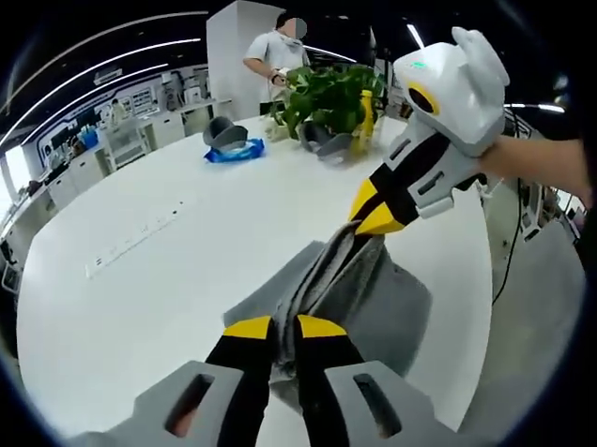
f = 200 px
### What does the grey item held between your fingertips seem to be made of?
It seems to be made of soft fabric.

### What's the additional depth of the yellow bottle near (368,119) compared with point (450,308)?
About 30.4 cm

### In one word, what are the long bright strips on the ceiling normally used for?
Lighting

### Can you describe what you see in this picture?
A gripper with yellow tips is holding a grey cloth over a white table while a second, hand-held gripper grasps the same cloth, with a leafy plant and a standing person in the background.

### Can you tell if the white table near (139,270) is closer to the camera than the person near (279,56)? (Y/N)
Y

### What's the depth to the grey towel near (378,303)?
About 20.0 cm

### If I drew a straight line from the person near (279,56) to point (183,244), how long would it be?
About 152.5 cm

